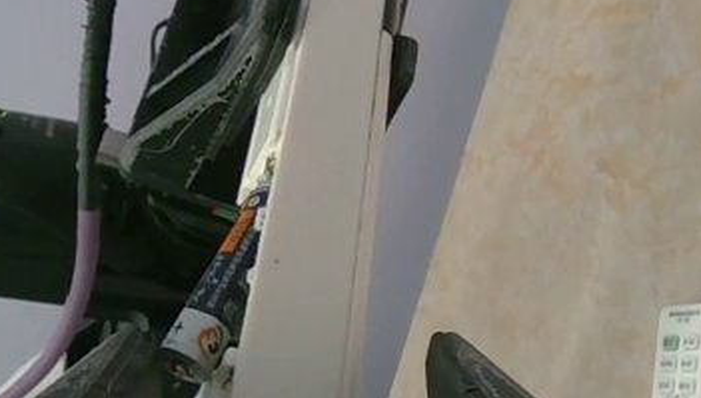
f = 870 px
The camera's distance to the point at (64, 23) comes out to 27 inches.
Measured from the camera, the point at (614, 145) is 22 inches away.
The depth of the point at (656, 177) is 20 inches.
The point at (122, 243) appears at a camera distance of 13 inches.
